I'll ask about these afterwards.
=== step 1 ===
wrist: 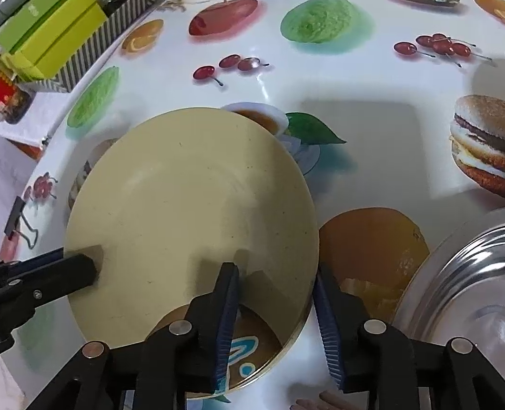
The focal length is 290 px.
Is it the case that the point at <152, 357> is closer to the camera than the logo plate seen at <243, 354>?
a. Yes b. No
a

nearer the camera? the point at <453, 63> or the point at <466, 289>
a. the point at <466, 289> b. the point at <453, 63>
a

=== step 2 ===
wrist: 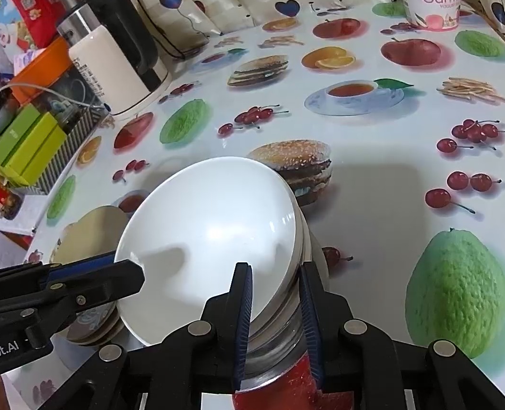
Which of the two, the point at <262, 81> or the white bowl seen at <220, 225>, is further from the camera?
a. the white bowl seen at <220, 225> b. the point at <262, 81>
b

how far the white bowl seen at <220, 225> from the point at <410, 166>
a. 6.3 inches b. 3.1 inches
a

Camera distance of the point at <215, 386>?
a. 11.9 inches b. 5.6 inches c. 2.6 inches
c

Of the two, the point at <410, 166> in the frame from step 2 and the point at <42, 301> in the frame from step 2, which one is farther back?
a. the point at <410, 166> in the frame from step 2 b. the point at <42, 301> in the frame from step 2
a

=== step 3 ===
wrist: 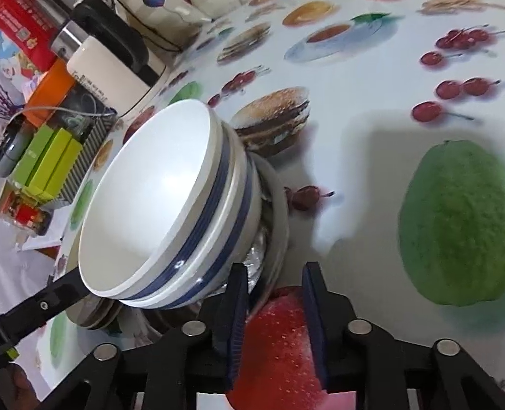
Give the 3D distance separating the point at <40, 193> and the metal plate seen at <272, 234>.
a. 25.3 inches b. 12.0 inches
a

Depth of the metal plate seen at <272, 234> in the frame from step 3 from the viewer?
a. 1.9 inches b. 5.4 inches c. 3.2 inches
b

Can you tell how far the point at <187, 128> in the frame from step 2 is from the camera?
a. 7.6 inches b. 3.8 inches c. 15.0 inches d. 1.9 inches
c

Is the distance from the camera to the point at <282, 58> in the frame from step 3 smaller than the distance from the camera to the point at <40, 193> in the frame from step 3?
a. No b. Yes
b

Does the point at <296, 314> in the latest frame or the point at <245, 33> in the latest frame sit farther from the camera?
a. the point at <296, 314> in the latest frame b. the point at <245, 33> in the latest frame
b

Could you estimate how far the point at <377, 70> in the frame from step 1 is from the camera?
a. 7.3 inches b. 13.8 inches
a

